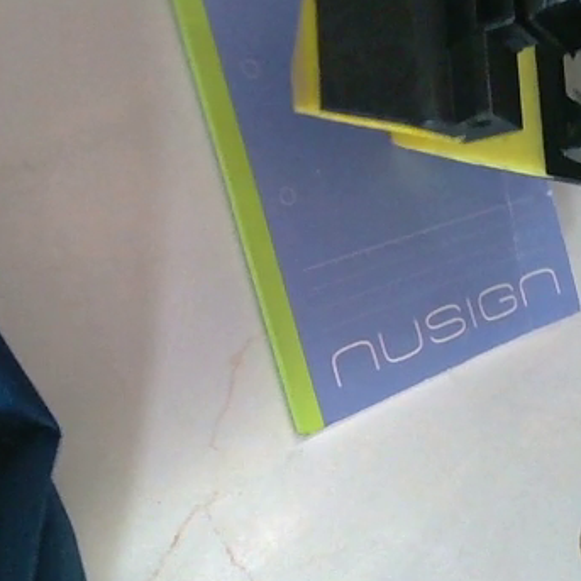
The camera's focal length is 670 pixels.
Would the fingertips end up beyond the book at [397, 261] if the gripper moved forward exactly 0.4 m? True or false? -> True
What lateral direction in this image must the book at [397, 261] travel to become aligned with the gripper? -> Left
